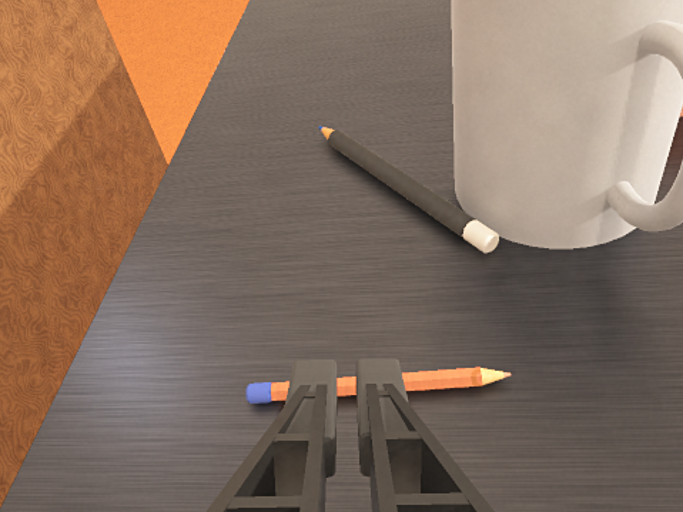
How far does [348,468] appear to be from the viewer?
188 millimetres

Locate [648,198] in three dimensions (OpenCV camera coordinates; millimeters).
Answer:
(127, -24, 236)

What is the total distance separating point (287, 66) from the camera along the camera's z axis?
40.4 cm

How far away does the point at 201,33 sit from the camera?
2.674 m

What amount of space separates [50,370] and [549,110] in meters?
0.504

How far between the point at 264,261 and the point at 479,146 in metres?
0.108

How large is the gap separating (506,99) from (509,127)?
0.012 m

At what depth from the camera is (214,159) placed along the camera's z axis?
0.332m

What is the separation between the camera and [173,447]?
0.204 meters

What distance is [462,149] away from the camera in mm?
245

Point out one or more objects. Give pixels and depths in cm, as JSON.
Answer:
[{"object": "mug", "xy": [585, 66], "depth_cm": 18.5}, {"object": "pencil", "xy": [411, 380], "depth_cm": 20.0}, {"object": "pen", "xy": [414, 191], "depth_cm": 27.0}]

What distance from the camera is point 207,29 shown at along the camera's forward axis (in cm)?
270.2

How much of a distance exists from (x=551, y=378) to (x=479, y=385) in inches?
1.00

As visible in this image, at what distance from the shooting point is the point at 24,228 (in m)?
0.510

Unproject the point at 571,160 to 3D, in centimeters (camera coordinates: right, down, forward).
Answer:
(8.5, -3.6, 21.1)
